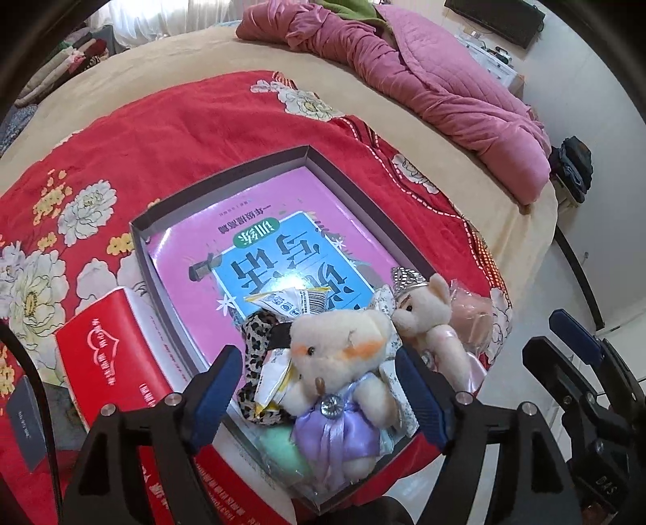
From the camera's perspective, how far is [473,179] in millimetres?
395

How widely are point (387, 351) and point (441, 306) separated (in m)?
0.046

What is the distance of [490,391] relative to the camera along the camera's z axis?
0.641m

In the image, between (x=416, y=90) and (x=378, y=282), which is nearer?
(x=378, y=282)

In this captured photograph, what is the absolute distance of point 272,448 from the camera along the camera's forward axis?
0.457ft

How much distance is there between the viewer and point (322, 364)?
4.67 inches

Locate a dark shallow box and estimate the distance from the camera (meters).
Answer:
(137,229), 0.189 meters

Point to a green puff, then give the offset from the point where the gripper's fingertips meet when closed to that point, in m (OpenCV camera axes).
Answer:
[283,448], offset (-0.025, 0.076, 0.006)

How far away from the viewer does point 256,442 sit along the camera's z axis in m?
0.146

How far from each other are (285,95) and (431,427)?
471 mm

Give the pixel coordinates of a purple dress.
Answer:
[340, 436]

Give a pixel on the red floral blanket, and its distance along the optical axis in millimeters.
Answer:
[162, 133], 278 millimeters

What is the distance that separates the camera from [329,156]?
1.009 feet

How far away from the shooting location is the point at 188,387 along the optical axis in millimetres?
78

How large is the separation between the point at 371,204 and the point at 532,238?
1.330ft

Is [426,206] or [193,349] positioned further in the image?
[426,206]

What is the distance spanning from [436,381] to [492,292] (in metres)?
0.266

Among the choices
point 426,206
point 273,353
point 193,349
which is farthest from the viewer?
point 426,206

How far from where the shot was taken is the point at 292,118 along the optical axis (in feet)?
1.015

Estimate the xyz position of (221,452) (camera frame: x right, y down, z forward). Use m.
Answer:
(-0.052, 0.089, 0.101)

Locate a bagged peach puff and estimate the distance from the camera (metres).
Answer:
[472, 315], 0.172 metres

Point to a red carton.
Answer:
(109, 355)

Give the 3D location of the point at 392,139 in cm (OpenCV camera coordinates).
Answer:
(13.2, -26.3, 38.8)
